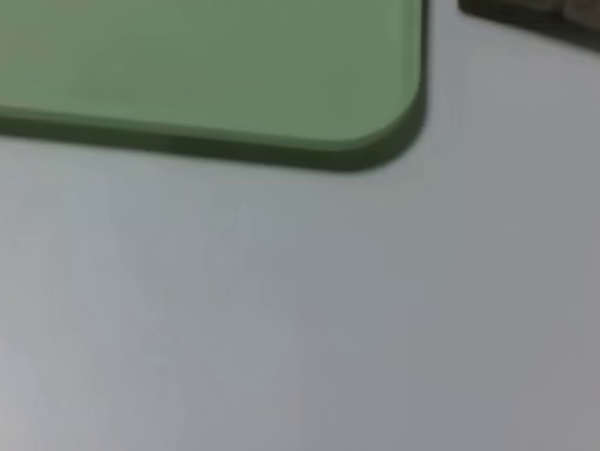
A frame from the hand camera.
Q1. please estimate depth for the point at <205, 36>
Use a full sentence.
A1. In this image, the depth of the point at <205, 36> is roughly 422 millimeters.

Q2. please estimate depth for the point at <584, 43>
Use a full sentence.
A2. In this image, the depth of the point at <584, 43> is roughly 439 millimeters.

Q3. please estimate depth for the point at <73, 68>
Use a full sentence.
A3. In this image, the depth of the point at <73, 68> is roughly 410 millimeters.

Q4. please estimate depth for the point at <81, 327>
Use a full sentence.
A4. In this image, the depth of the point at <81, 327> is roughly 369 millimeters.

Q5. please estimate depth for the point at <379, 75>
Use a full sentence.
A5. In this image, the depth of the point at <379, 75> is roughly 421 millimeters.

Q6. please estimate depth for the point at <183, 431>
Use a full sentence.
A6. In this image, the depth of the point at <183, 431> is roughly 356 millimeters.

